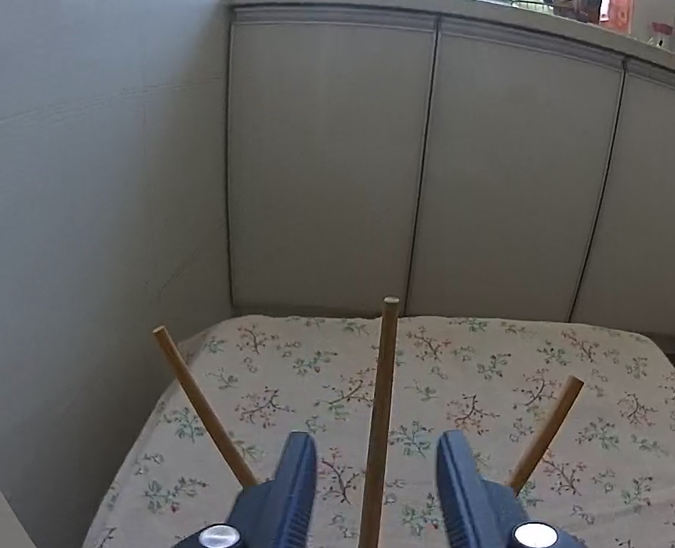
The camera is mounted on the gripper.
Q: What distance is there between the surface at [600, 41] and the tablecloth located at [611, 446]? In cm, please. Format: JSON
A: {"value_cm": 80.0}
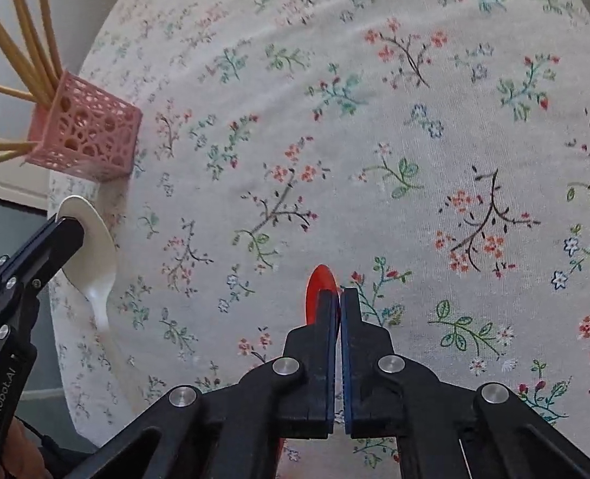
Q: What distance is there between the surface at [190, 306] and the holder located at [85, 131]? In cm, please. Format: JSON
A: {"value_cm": 17.8}
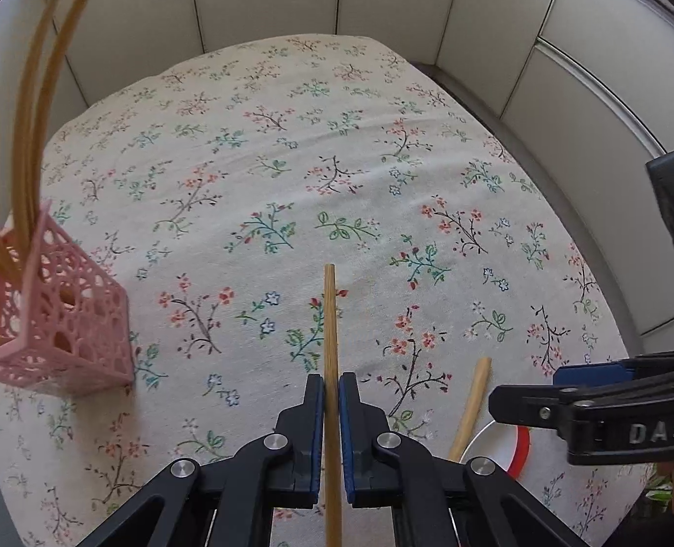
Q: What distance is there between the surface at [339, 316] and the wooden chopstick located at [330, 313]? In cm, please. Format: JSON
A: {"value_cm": 4.8}
